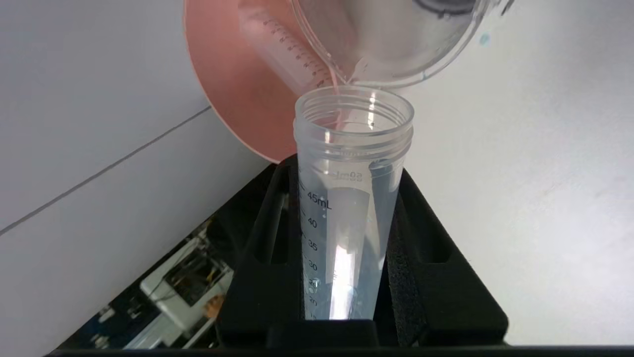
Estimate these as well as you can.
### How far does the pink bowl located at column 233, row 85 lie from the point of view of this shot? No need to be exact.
The depth is 0.29 m.

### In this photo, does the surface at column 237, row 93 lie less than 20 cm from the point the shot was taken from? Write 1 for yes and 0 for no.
0

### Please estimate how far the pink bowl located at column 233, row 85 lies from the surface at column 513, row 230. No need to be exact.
Straight line: 0.28 m.

